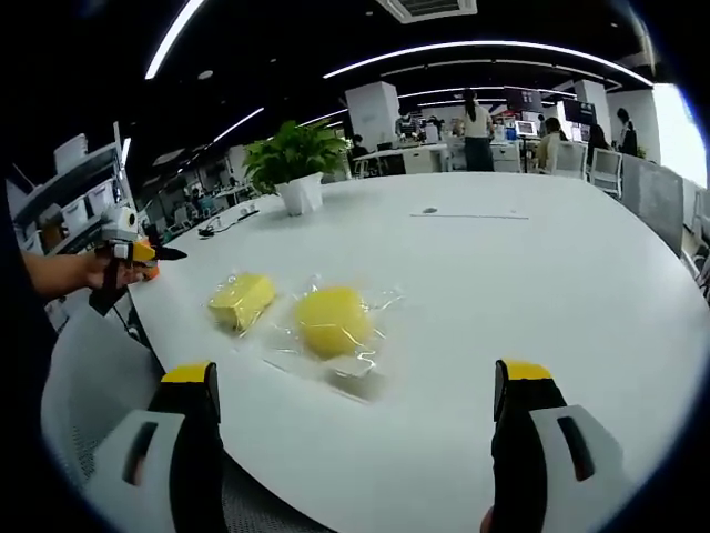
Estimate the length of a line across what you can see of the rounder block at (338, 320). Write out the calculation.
Actual size ≈ 8.0 cm
Edges: (298, 334), (367, 311)
Size in pixels = √((367 − 298)² + (334 − 311)²) = 73 px
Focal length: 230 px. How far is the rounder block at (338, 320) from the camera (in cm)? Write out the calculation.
Depth = focal length × actual size ÷ size in pixels = 230 × 8.0 ÷ 73 = 25.2 cm
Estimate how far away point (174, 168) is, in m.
4.470
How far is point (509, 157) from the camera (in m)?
2.256
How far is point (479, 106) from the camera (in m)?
1.948
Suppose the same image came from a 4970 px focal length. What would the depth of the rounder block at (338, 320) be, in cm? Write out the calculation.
Depth = focal length × actual size ÷ size in pixels = 4970 × 8.0 ÷ 73 = 544.7 cm
